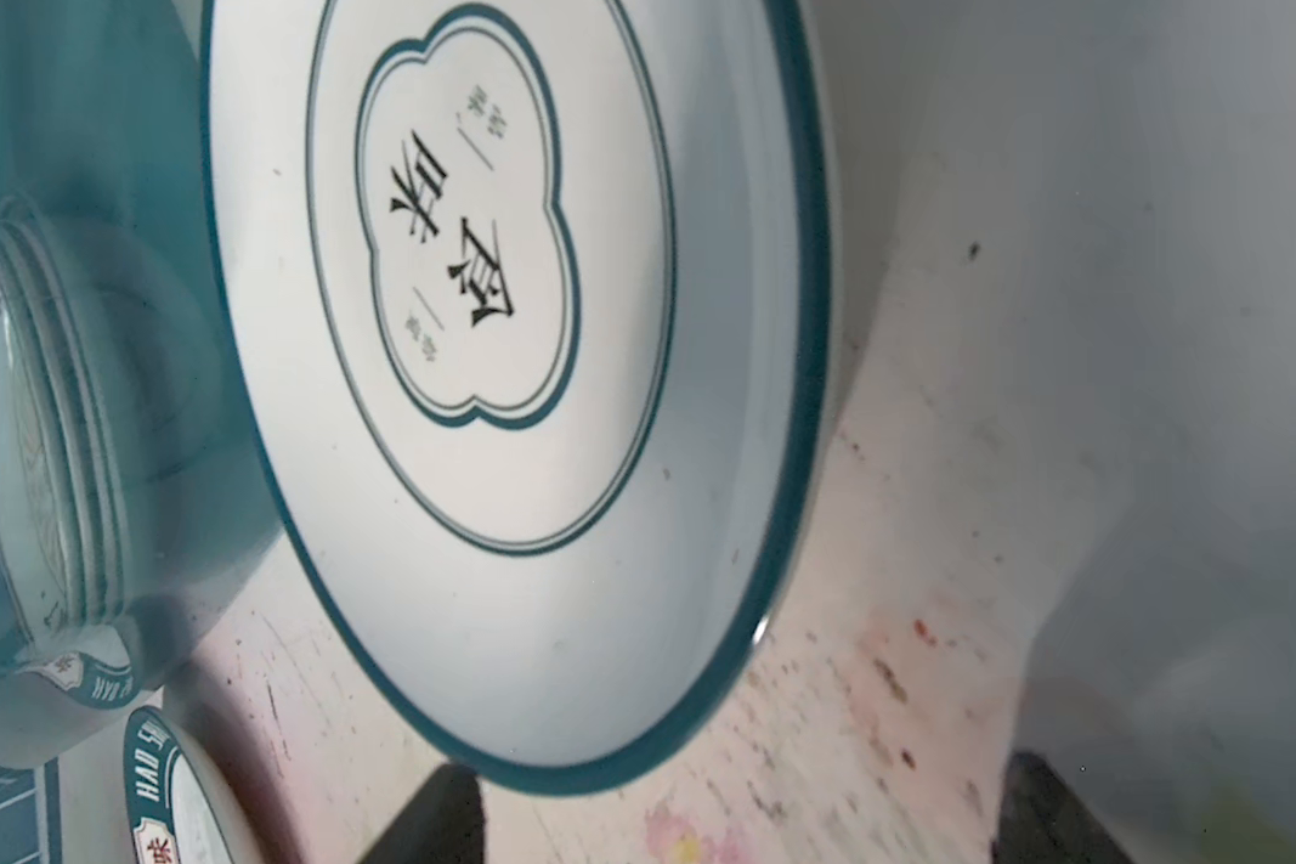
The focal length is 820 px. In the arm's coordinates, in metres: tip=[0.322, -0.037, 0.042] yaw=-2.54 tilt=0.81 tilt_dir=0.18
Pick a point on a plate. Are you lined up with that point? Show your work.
Plate: pixel (515, 142)
Where the gripper would land if it went straight down: (864, 678)
Error right in the picture: about -0.069 m
Error up in the picture: about 0.072 m
Picture right, in the arm's axes = (cos(yaw), sin(yaw)) = (cos(-2.54), sin(-2.54)) = (-0.824, -0.566)
Picture up, in the arm's axes = (-sin(yaw), cos(yaw)) = (0.566, -0.824)
Move = error right * picture right + error up * picture up = -0.069 * (-0.824, -0.566) + 0.072 * (0.566, -0.824) = (0.098, -0.020) m
Target = tip + move = (0.322, -0.037) + (0.098, -0.020) = (0.420, -0.057) m
Distance to move = sqrt(0.098^2 + (-0.020)^2) = 0.100 m
Lined up (within 0.02 m)? 0.100 >= 0.02, so no
